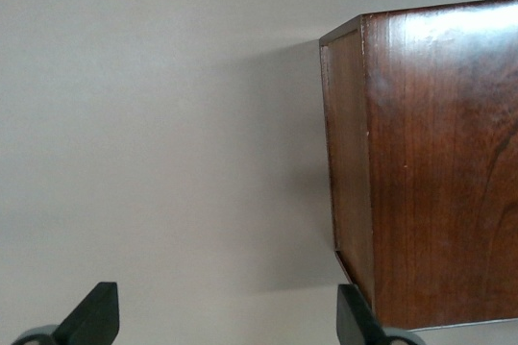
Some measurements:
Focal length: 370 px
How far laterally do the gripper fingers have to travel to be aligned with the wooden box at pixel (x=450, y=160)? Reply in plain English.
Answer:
Probably 21.2 cm to the right.
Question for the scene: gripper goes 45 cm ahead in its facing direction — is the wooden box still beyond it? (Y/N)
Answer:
N.
